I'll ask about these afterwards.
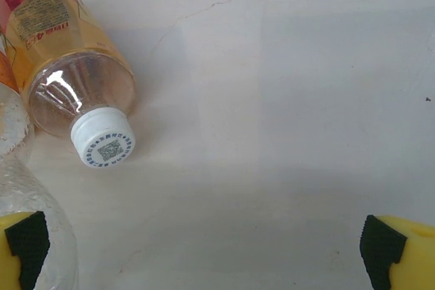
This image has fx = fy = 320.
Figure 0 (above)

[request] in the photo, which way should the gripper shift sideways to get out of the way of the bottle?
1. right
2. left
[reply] 1
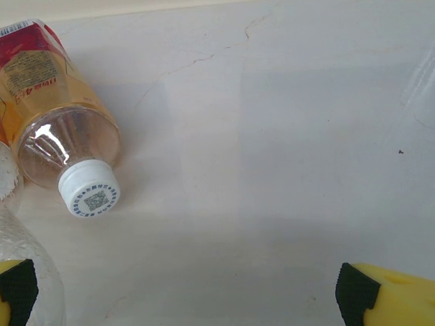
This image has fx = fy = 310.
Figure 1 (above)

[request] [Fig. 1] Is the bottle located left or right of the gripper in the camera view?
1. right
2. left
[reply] 2
